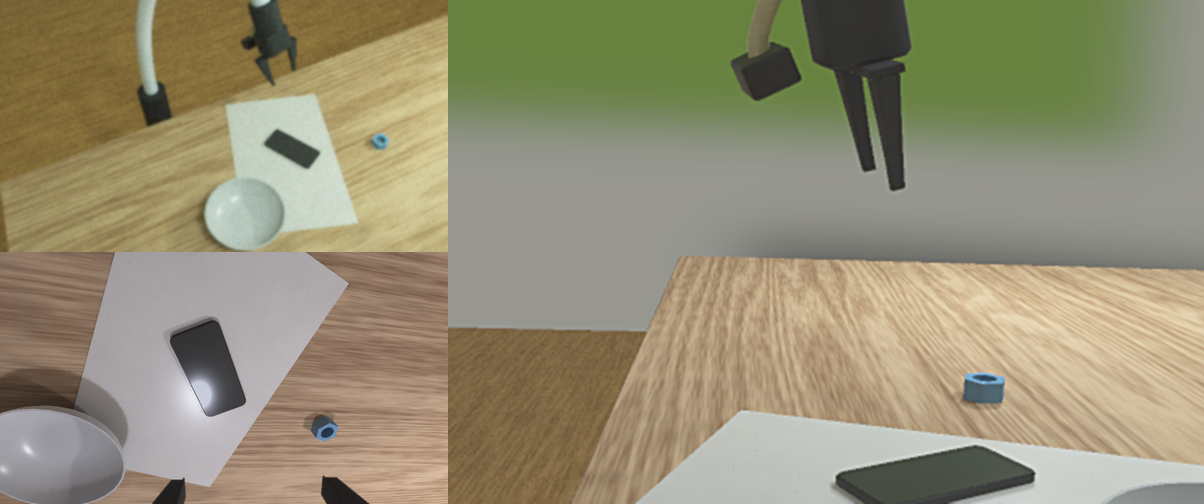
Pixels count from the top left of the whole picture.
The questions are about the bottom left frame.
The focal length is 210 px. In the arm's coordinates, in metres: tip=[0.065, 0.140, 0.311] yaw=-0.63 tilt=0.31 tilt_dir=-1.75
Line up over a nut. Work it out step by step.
Nut: pixel (321, 425)
Spot straight below the gripper: (211, 338)
Gap right in the image: about 0.188 m
Gap up in the image: about -0.171 m
Image right, in the arm's axes = (cos(yaw), sin(yaw)) = (cos(-0.63), sin(-0.63)) = (0.808, -0.589)
Image up, in the arm's axes = (-sin(yaw), cos(yaw)) = (0.589, 0.808)
Move = gap right * image right + gap up * image up = 0.188 * (0.808, -0.589) + (-0.171) * (0.589, 0.808) = (0.051, -0.249) m
Goal = tip + move = (0.065, 0.140) + (0.051, -0.249) = (0.116, -0.109) m
Distance to move = sqrt(0.051^2 + (-0.249)^2) = 0.254 m
Already lined up (within 0.02 m)? 0.254 >= 0.02, so no
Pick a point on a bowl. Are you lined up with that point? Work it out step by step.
Bowl: pixel (57, 456)
Spot straight below the gripper: (211, 338)
Gap right in the image: about -0.264 m
Gap up in the image: about -0.183 m
Image right, in the arm's axes = (cos(yaw), sin(yaw)) = (cos(-0.63), sin(-0.63)) = (0.808, -0.589)
Image up, in the arm's axes = (-sin(yaw), cos(yaw)) = (0.589, 0.808)
Move = gap right * image right + gap up * image up = -0.264 * (0.808, -0.589) + (-0.183) * (0.589, 0.808) = (-0.321, 0.008) m
Goal = tip + move = (0.065, 0.140) + (-0.321, 0.008) = (-0.256, 0.148) m
Distance to move = sqrt((-0.321)^2 + 0.008^2) = 0.321 m
Lined up (within 0.02 m)? 0.321 >= 0.02, so no
